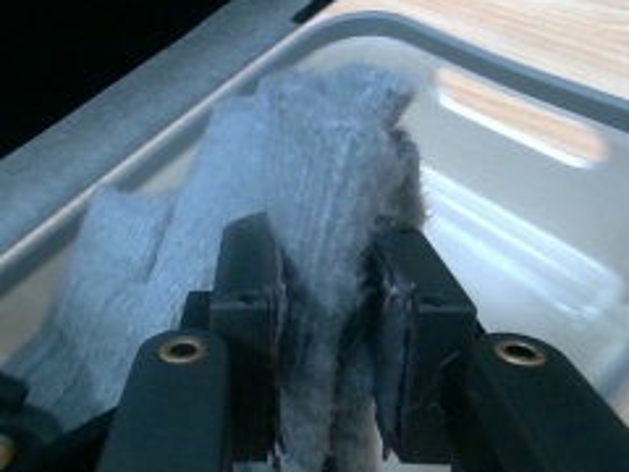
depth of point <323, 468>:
9.5 cm.
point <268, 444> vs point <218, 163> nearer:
Point <268, 444>.
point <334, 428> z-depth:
9.6 cm.
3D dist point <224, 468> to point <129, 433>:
1.1 cm.
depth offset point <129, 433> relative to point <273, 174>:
-6.1 cm.
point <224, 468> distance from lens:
5.3 cm.
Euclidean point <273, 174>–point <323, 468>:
5.7 cm.
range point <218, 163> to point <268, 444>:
9.2 cm.
